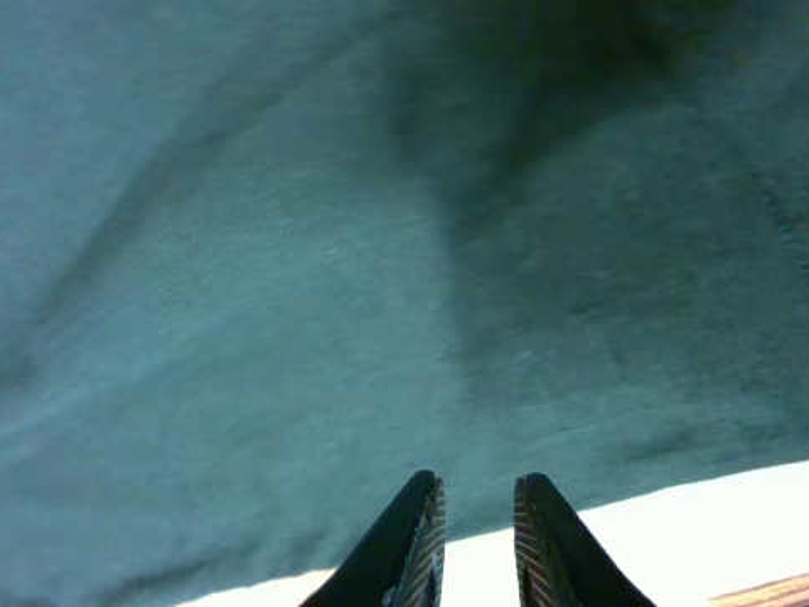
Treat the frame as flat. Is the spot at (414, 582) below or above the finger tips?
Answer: In the frame, the spot at (414, 582) is below the finger tips.
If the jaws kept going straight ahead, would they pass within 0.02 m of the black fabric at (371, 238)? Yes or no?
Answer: No
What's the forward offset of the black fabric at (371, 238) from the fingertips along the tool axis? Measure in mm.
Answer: Around 55 mm to go.
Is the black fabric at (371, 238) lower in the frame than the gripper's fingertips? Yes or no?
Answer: No.
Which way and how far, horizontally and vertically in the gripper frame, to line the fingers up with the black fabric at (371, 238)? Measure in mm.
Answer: It's 26 mm to the left and 30 mm up.
